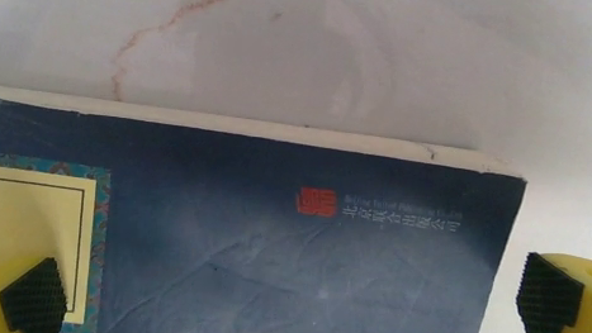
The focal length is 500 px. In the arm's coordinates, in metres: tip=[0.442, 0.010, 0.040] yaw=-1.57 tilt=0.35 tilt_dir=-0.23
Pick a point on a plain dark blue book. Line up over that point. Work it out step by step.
Plain dark blue book: at (292, 263)
Spot straight below the gripper: (291, 268)
Offset right in the image ≈ 0.000 m
Offset up in the image ≈ 0.001 m
Image right, in the arm's axes = (cos(yaw), sin(yaw)) = (cos(-1.57), sin(-1.57)) = (0.001, -1.000)
Image up, in the arm's axes = (-sin(yaw), cos(yaw)) = (1.000, 0.001)
Move = offset right × image right + offset up × image up = 0.000 × (0.001, -1.000) + 0.001 × (1.000, 0.001) = (0.001, 0.000) m
Target = tip + move = (0.442, 0.010) + (0.001, 0.000) = (0.443, 0.010) m
Distance to move = √(0.001² + 0.000²) = 0.001 m
Lined up to begin with (within 0.02 m)? 0.001 < 0.02, so yes
